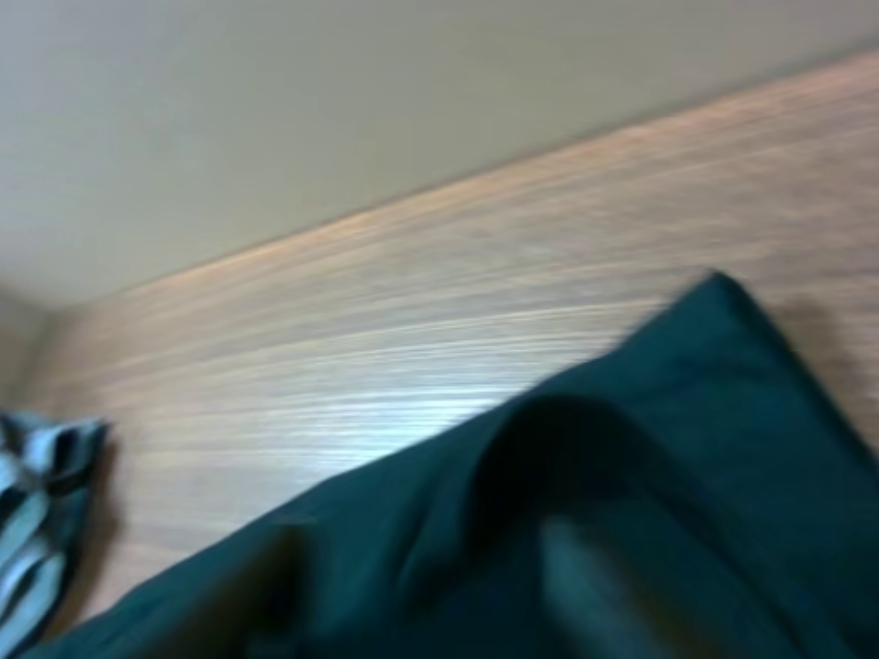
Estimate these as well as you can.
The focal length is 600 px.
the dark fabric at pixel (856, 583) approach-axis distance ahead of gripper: 0.044 meters
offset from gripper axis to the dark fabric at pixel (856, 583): Right by 0.114 meters, down by 0.057 meters
